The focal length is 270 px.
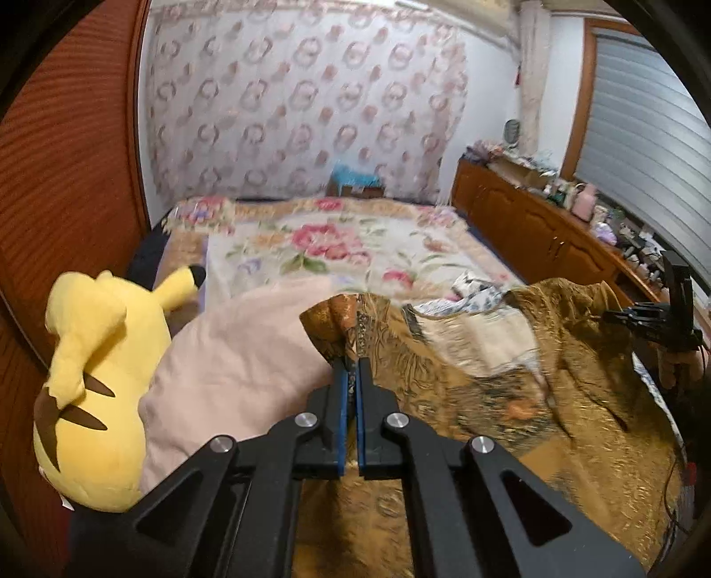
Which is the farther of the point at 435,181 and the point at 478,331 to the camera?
the point at 435,181

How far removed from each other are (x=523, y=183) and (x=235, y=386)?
1.858 metres

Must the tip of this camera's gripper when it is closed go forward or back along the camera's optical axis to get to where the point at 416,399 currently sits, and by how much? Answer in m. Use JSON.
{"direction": "forward", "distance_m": 0.082}

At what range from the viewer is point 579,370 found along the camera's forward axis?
0.254 meters

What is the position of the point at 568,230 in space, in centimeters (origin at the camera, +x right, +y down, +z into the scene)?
(116.9, -34.9, 111.3)

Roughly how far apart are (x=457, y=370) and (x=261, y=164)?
1.818 meters

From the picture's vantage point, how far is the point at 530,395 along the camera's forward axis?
0.224 meters

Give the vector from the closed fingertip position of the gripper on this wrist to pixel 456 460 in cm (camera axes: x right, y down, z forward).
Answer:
(2.9, 1.2, -6.8)

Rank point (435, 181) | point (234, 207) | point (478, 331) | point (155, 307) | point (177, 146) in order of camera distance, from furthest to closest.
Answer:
1. point (435, 181)
2. point (177, 146)
3. point (234, 207)
4. point (155, 307)
5. point (478, 331)

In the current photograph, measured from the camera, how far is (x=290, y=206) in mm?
1173

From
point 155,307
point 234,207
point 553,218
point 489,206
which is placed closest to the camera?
point 155,307

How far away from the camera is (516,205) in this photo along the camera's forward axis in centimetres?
146.1

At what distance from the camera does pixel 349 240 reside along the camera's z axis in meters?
1.017

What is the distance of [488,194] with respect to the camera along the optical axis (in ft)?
5.598

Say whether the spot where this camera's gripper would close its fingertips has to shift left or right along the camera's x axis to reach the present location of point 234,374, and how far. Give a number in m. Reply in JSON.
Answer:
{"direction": "left", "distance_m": 0.091}

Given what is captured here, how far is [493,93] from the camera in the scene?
1.546 metres

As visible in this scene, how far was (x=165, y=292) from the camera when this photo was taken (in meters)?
0.433

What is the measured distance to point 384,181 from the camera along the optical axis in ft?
6.226

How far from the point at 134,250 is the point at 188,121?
1.127 metres

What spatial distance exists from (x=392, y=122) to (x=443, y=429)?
196.9cm

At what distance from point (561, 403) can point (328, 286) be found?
0.935 feet

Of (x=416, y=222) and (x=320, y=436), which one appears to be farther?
(x=416, y=222)

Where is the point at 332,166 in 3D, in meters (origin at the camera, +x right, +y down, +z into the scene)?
(-0.143, -0.900, 1.764)

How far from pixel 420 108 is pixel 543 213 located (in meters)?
1.109

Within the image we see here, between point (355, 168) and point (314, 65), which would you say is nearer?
point (314, 65)

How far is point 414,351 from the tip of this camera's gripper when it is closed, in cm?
13.7

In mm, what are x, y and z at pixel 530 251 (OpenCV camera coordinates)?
(1087, -265, 1404)
